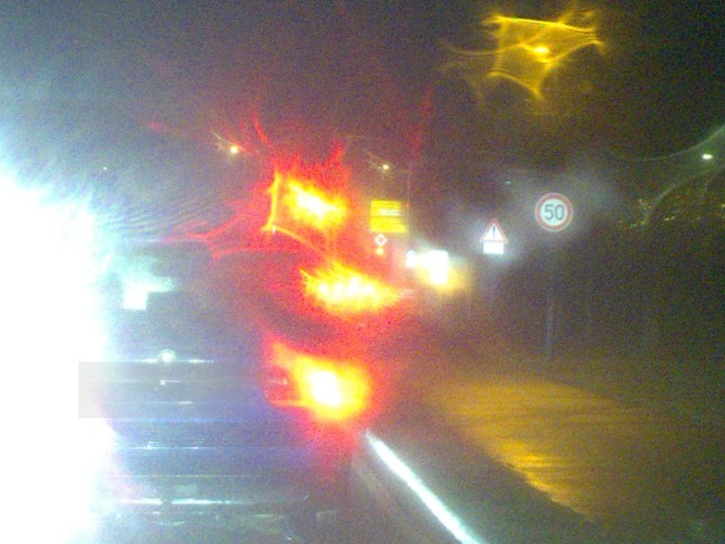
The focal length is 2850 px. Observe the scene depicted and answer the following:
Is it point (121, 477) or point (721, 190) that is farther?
point (721, 190)

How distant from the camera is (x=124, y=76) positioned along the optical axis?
42.9 ft

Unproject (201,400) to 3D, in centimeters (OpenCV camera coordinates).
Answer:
(-73, 58, 1297)

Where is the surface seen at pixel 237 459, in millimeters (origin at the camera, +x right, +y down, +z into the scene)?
(-567, 845, 12927)

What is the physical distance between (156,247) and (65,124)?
0.72 meters

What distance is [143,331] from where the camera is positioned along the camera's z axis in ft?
42.4

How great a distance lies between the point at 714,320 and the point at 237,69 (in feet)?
107

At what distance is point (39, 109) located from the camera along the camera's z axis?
12.8 metres

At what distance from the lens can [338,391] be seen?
1306 centimetres

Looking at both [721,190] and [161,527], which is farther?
[721,190]

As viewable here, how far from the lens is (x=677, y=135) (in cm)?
4488

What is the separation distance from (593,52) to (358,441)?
106 ft

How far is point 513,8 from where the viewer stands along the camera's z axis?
4494cm

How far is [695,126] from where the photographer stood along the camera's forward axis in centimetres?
4484

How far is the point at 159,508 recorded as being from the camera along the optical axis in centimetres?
1293

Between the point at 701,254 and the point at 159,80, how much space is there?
107ft

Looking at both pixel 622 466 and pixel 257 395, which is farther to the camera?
pixel 622 466

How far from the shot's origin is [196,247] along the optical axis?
13192mm

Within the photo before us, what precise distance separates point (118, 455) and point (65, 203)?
1.16 meters

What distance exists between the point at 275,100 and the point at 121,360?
1.36 metres

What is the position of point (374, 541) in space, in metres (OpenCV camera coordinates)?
(0.06, 1.22, 13.00)
